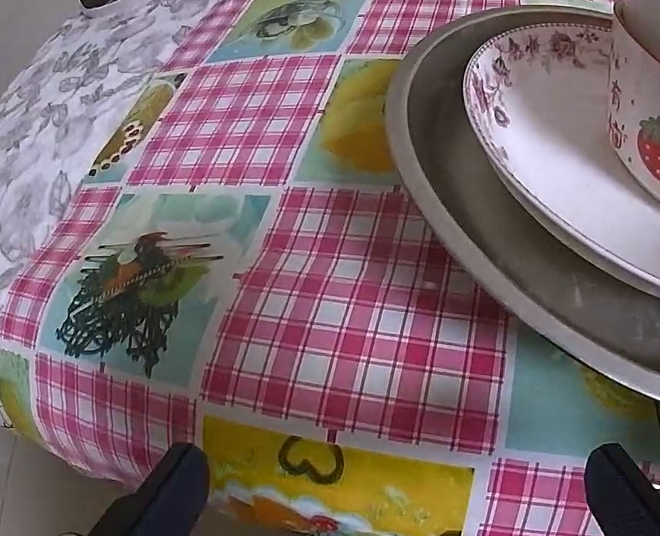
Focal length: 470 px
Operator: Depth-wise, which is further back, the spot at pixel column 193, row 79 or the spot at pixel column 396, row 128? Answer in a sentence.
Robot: The farther one is the spot at pixel column 193, row 79.
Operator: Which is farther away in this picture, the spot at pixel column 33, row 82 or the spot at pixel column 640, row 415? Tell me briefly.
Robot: Farther: the spot at pixel column 33, row 82
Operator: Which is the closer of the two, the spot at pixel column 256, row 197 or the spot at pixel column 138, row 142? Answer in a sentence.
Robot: The spot at pixel column 256, row 197 is closest.
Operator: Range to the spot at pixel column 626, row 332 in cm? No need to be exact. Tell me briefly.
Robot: About 14cm from the camera.
